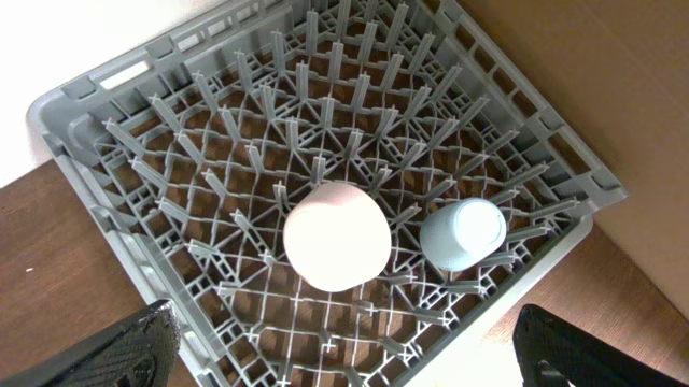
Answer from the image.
> Find the distance between point [371, 190] and the camera.
About 18.3 inches.
> Who's farther from the camera here, point [122, 257] or point [566, 134]?
Point [566, 134].
> From point [538, 369], how far is point [221, 41]?
About 19.0 inches.
> Is the camera closer to point [221, 41] than to point [538, 369]?
No.
